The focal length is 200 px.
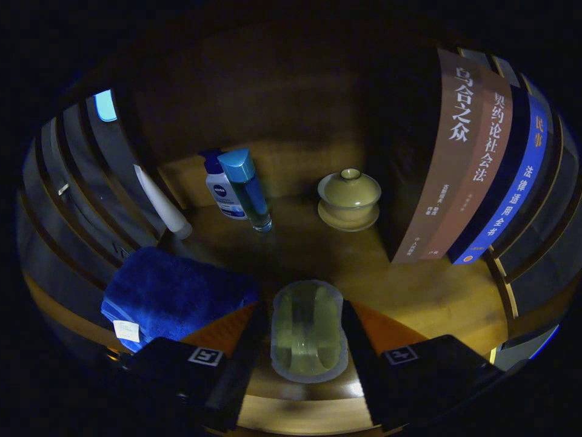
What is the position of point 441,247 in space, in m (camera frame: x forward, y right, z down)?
(0.184, 0.177, 0.037)

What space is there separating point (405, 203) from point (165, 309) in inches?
10.75

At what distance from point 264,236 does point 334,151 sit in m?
0.178

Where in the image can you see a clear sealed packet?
[307,332]

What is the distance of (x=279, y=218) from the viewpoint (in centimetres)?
30.9

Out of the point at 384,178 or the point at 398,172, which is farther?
the point at 384,178

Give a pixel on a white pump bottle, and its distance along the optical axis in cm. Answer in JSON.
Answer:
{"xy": [219, 192], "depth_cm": 27.5}

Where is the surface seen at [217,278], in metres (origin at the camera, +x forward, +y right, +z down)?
(0.179, -0.073, 0.067)

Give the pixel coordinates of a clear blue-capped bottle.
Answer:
(250,188)

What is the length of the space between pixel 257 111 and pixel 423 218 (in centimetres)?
24.9

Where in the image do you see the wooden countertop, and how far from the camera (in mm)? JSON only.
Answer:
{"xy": [428, 292], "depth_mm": 176}

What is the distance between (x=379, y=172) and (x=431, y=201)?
13.9 centimetres

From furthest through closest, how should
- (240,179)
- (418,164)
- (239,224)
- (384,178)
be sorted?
(239,224), (384,178), (240,179), (418,164)

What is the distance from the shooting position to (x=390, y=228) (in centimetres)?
22.2

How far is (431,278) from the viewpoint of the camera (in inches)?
7.36

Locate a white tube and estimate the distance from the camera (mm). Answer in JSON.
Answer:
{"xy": [162, 204], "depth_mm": 257}

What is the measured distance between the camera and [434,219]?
5.95 inches

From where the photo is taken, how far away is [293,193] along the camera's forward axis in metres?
0.343

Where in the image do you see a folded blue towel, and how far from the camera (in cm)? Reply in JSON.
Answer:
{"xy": [171, 298], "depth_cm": 16.0}

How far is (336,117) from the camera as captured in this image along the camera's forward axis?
23.3 cm

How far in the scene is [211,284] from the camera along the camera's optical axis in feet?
0.567

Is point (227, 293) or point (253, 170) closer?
point (227, 293)

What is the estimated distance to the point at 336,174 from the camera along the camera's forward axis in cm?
26.8
